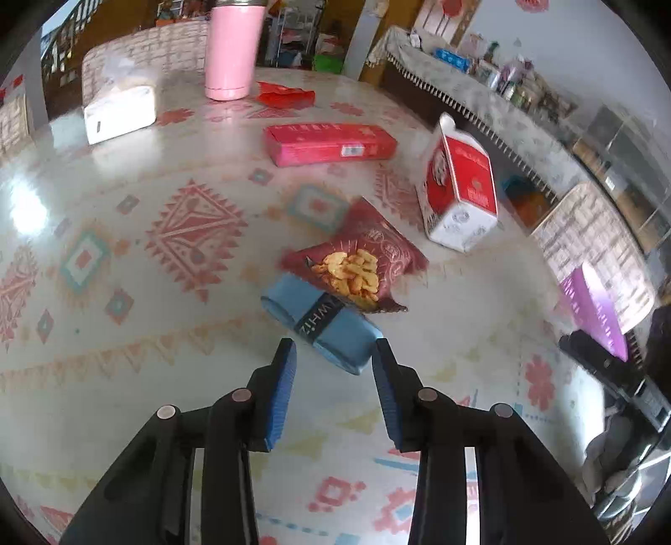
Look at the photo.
Along the camera's viewing axis, point (329, 473) is 0.101 m out.
In this image, the depth of point (397, 482) is roughly 0.104 m.
Point (398, 96) lies at roughly 1.201 m from the camera.
The actual distance between point (329, 473) and point (281, 267) is close to 0.122 m.
The camera depth at point (393, 490) is 0.101 m.
Point (281, 267) has a depth from the camera of 0.157 m.
The z-distance from the camera to point (282, 304) is 0.124 m.
